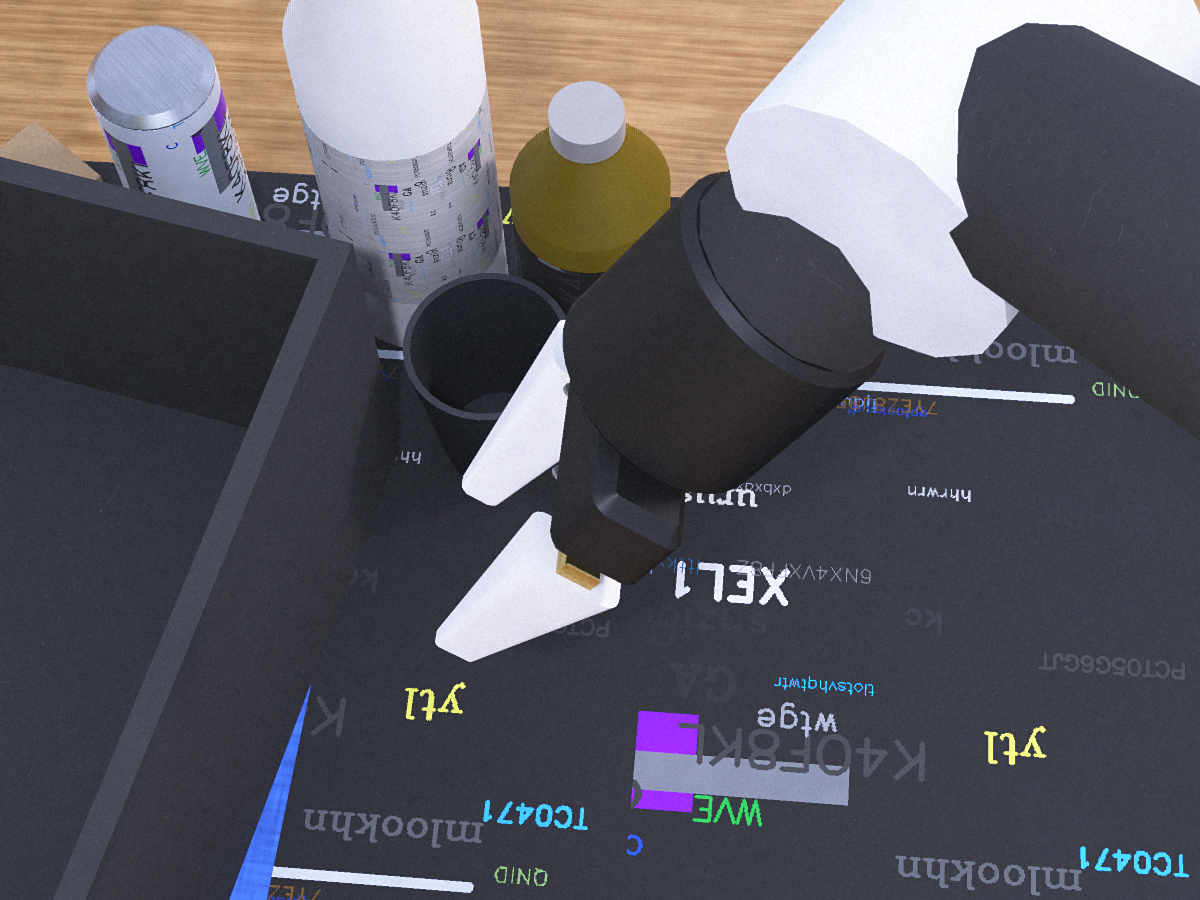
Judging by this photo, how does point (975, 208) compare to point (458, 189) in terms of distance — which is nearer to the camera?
point (975, 208)

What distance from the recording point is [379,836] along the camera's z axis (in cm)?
90.3

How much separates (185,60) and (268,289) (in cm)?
12.0

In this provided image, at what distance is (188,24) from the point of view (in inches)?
76.54

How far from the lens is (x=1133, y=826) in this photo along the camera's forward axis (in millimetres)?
898

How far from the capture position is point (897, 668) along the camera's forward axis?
0.931 m

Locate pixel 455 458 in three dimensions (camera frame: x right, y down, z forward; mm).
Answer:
(-62, 4, 955)

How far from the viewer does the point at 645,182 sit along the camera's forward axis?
2.928 ft

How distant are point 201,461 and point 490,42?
1.017 m

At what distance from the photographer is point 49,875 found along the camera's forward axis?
0.896 metres

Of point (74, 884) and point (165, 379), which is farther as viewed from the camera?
point (165, 379)

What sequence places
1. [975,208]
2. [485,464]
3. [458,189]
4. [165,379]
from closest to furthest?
[975,208]
[485,464]
[458,189]
[165,379]

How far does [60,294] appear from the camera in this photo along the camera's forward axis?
92.1 centimetres

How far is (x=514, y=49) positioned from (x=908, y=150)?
4.741 ft

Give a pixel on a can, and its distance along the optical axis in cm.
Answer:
(169, 119), 90.5 cm

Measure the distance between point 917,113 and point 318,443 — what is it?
39.0cm

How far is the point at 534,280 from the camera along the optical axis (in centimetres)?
93.4

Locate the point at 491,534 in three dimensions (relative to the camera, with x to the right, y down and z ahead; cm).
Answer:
(-4.7, 3.7, 96.3)
